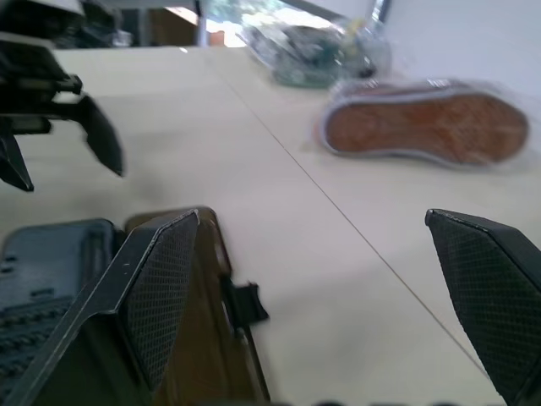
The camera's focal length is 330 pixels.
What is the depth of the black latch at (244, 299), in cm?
26.2
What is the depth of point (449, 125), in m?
0.43
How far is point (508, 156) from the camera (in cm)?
47.1
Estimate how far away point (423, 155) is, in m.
0.45
